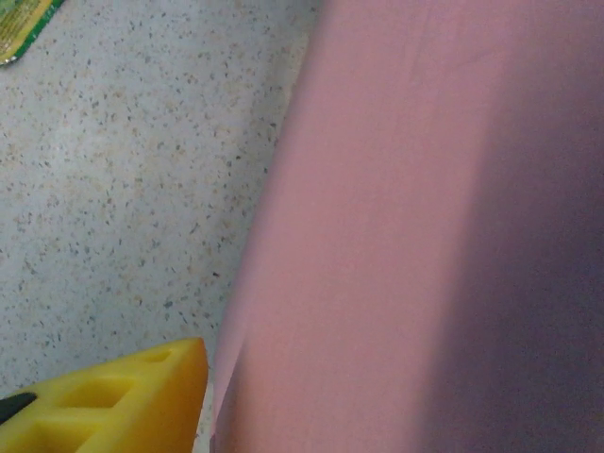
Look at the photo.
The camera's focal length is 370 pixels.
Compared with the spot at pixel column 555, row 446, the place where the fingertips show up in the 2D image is higher.
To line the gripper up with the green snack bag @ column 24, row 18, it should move 17.2 centimetres left and 8.4 centimetres up.
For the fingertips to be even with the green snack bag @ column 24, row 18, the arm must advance 18.2 centimetres.
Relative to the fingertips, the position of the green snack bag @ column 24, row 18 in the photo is higher.
